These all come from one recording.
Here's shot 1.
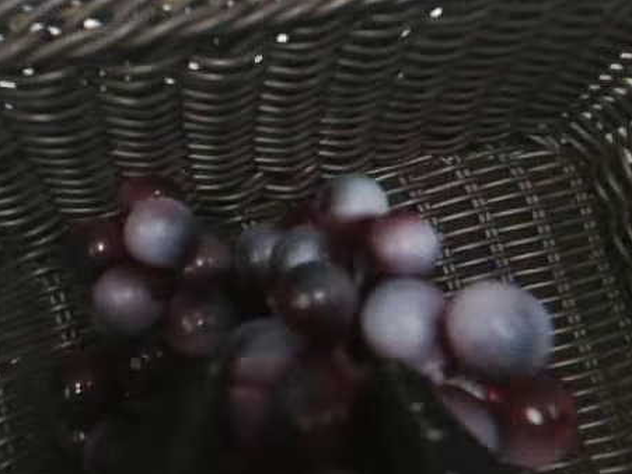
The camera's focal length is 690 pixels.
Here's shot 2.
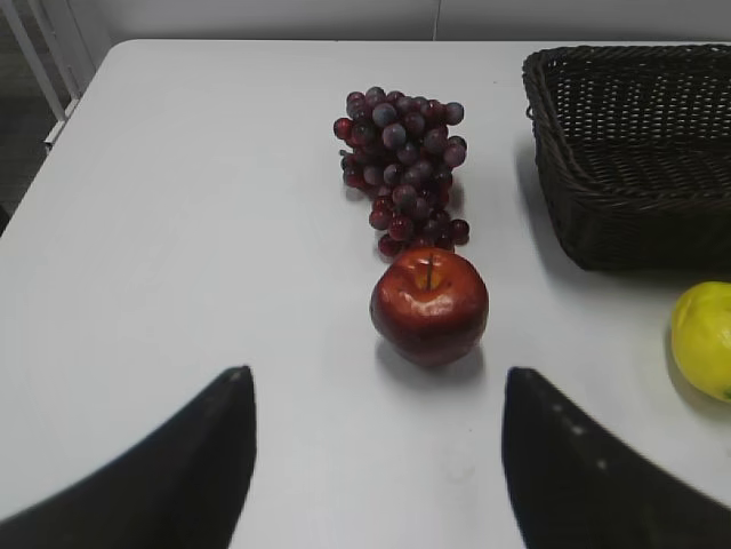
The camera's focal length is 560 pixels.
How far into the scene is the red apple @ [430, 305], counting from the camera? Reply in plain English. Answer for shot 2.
The red apple @ [430, 305] sits 12.2 in from the camera.
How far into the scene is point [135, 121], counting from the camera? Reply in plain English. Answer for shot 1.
Point [135, 121] lies at roughly 7.4 in from the camera.
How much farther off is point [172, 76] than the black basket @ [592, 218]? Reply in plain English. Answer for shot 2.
Measured from the camera, point [172, 76] sits behind the black basket @ [592, 218] by 10.1 in.
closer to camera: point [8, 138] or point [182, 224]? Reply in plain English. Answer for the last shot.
Point [8, 138] and point [182, 224] differ in depth, and the closer of them is point [182, 224].
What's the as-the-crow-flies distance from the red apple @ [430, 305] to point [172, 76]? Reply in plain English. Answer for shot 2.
The segment joining the red apple @ [430, 305] and point [172, 76] has a length of 17.5 in.
